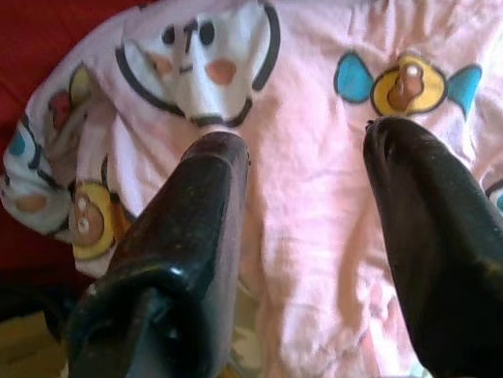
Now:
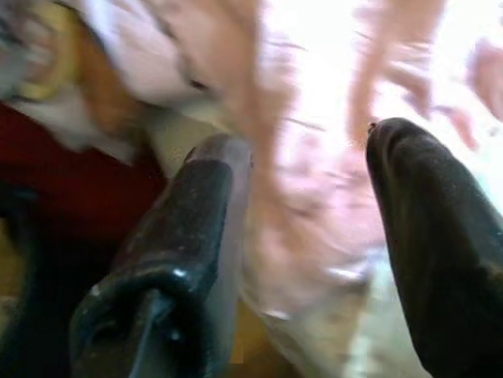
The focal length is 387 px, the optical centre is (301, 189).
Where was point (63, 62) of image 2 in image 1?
[107, 231]
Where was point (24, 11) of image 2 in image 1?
[78, 190]
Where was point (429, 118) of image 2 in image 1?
[377, 283]
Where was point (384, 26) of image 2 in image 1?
[343, 205]
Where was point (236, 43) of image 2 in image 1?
hidden
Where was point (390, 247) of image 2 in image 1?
on the gripper
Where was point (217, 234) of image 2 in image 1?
on the gripper
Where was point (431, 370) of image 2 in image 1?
on the gripper
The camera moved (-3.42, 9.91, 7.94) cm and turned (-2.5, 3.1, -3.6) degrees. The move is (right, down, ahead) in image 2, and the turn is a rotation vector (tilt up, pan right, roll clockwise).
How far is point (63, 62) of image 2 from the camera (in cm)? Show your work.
In image 1: (107, 231)
Lens distortion: small
Corrected for the turn = (107, 231) rotated by (2.5, -3.1, 3.6) degrees = (79, 202)
Parallax in y = 202 - 62 = 140 px
Pixels from centre = 202 - 189 = 13 px
Depth = (focal length × move down - pixels from centre × move ahead) / parallax = (387 × 9.91 - 13 × 7.94) / 140 = (3835.17 - 103.22) / 140 = 3731.95 / 140 = 26.7 cm
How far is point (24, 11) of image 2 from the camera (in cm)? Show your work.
In image 1: (78, 190)
Lens distortion: small
Corrected for the turn = (78, 190) rotated by (2.5, -3.1, 3.6) degrees = (50, 158)
Parallax in y = 158 - 11 = 147 px
Pixels from centre = 158 - 189 = -31 px
Depth = (focal length × move down - pixels from centre × move ahead) / parallax = (387 × 9.91 - (-31) × 7.94) / 147 = (3835.17 - (-246.14)) / 147 = 4081.31 / 147 = 27.8 cm
